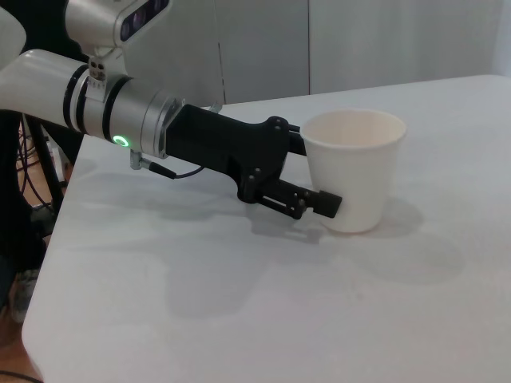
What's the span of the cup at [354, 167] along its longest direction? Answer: At full length, the cup at [354, 167] measures close to 0.101 metres.
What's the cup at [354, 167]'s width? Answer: A grasp on the cup at [354, 167] requires a jaw opening of about 0.064 metres.
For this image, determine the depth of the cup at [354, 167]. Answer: The cup at [354, 167] lies at roughly 0.350 metres from the camera.
